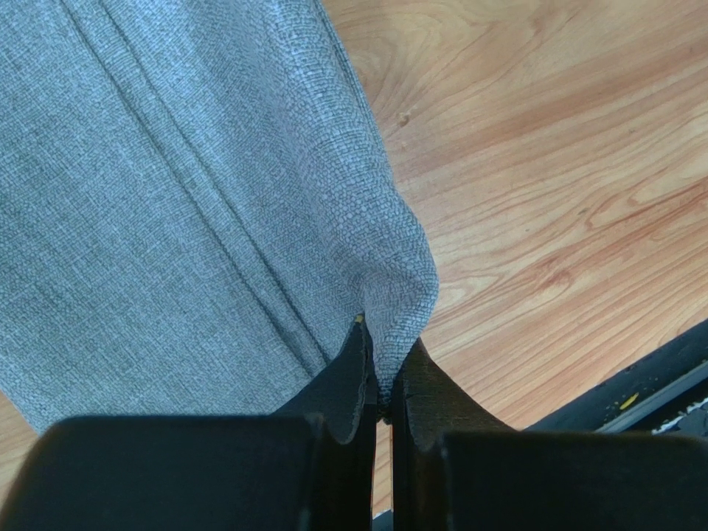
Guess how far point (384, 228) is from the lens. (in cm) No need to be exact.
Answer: About 13cm.
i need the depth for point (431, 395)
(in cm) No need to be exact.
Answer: Maybe 9cm.
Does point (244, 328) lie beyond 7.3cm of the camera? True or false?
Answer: True
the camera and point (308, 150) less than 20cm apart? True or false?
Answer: True
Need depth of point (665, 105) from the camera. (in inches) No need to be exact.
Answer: 8in, roughly.
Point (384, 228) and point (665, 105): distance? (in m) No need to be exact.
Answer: About 0.16m, straight-line.
